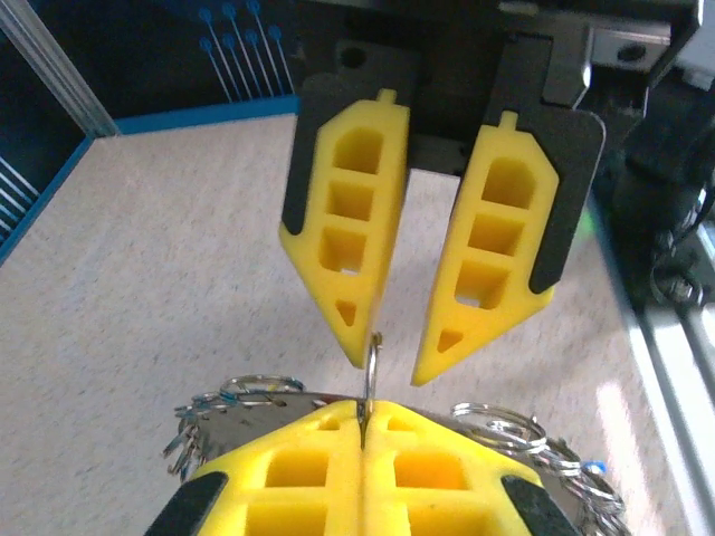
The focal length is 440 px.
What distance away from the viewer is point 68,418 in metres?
0.397

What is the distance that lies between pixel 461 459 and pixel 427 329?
3.7 cm

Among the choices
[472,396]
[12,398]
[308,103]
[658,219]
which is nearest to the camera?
[308,103]

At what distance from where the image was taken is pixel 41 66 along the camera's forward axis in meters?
0.654

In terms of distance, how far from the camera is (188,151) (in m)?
0.634

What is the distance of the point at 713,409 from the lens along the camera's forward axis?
0.986ft

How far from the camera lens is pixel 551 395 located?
0.327 metres

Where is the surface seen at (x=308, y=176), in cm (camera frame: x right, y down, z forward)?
(-1.2, -2.2, 10.4)

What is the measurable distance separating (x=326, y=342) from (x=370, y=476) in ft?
1.100

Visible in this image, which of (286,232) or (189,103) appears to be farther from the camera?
(189,103)

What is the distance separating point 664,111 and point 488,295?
0.288m

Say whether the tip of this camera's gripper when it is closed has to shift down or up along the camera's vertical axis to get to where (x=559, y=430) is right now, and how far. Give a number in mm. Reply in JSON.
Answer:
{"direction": "down", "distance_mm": 84}

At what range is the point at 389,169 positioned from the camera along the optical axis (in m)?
0.102

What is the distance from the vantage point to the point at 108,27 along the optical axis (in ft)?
2.072

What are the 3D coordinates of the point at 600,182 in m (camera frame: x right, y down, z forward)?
(0.248, -0.087, 0.440)

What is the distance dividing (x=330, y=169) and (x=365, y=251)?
0.021 meters

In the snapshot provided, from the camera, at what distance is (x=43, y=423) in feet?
1.308

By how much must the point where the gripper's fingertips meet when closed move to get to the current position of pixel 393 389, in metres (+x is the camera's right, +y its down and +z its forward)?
(0.028, 0.065, 0.262)

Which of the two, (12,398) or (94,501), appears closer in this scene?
(94,501)

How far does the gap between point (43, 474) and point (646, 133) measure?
55.5cm

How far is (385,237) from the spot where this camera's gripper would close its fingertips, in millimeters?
44

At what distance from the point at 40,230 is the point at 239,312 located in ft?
1.185

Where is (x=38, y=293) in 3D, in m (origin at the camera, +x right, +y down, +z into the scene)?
(-0.378, 0.031, 0.510)

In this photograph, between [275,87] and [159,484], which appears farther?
[275,87]

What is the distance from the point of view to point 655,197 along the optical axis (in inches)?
13.74

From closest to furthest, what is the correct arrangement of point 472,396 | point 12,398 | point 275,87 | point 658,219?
point 472,396, point 658,219, point 12,398, point 275,87

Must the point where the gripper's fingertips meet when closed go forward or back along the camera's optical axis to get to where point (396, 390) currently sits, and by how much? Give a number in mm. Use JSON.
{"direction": "forward", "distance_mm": 261}
